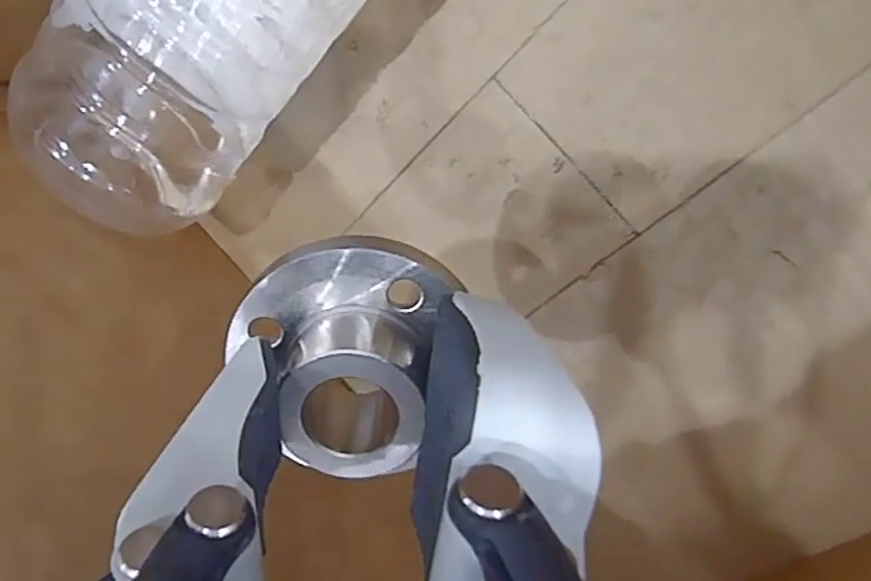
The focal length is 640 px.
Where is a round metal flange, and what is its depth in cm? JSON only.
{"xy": [350, 307], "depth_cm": 12.4}
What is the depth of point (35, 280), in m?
0.178
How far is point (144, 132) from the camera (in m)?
0.181
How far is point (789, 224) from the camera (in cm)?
15.9
